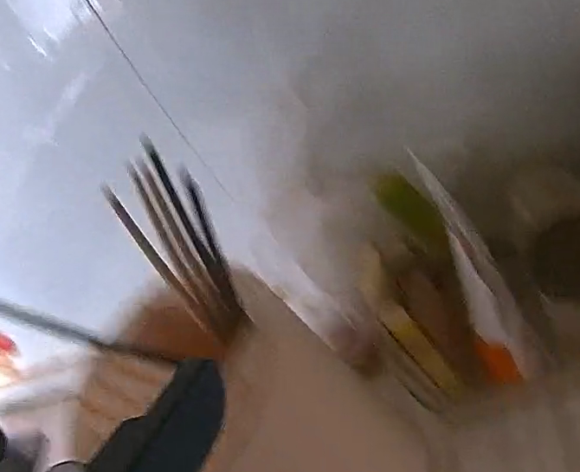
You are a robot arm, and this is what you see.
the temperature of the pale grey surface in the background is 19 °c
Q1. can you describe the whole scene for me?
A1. it's a blurry, tilted view of a cluttered surface against a pale grey background. a tan container with several thin dark sticks stands on the left, and a jumble of items with bits of green, white, yellow and orange sits on the right. a dark shape pokes in from the bottom left.

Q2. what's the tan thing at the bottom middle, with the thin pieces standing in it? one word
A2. container

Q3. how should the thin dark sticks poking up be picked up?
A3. gently, one at a time

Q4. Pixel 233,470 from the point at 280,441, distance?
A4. I'd say 3.0 cm.

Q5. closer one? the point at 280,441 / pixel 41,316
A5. The closer one is the point at 280,441.

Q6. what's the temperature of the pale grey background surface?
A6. it's 19 °c.

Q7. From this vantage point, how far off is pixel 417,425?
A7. The depth is 37.6 cm.

